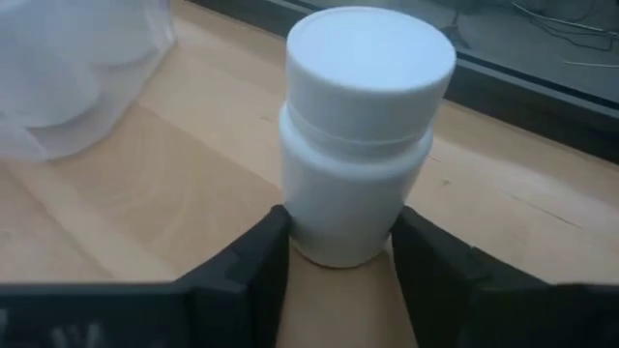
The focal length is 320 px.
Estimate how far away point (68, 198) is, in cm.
12.5
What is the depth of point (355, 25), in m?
0.07
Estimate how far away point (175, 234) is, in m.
0.12
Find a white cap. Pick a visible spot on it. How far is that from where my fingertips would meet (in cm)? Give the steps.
Where the fingertips would meet: at (339, 230), depth: about 10.9 cm
White cap: at (370, 64), depth: about 6.2 cm
Forward = object depth - fingertip depth = 6.2 - 10.9 = -4.7 cm
Right of the fingertips: about 0.1 cm
Down from the fingertips: about -4.0 cm
Total distance = sqrt(forward^2 + right^2 + down^2) = sqrt((-4.7)^2 + 0.1^2 + (-4.0)^2) = 6.2 cm
